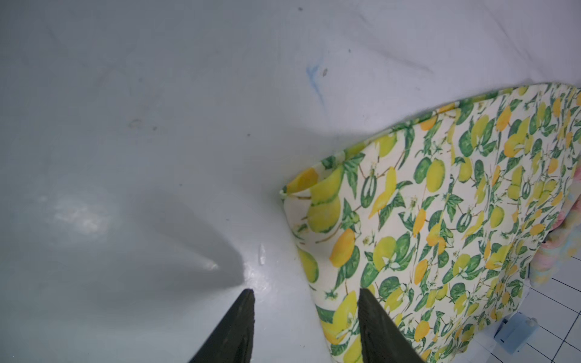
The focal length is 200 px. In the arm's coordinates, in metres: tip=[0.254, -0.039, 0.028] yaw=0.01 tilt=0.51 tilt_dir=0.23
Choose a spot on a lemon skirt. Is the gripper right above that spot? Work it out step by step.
Lemon skirt: pixel (422, 216)
Where the gripper would land: (278, 266)
Gap right in the image ≈ 0.118 m
Gap up in the image ≈ 0.002 m
Image right, in the arm's axes = (cos(yaw), sin(yaw)) = (cos(0.01), sin(0.01)) = (1.000, 0.010)
Image up, in the arm's axes = (-sin(yaw), cos(yaw)) = (-0.010, 1.000)
Move = gap right × image right + gap up × image up = 0.118 × (1.000, 0.010) + 0.002 × (-0.010, 1.000) = (0.118, 0.003) m
New position = tip + move = (0.254, -0.039) + (0.118, 0.003) = (0.372, -0.036) m
Length of the move = √(0.118² + 0.003²) = 0.118 m
Lined up (within 0.02 m)? 0.118 ≥ 0.02, so no
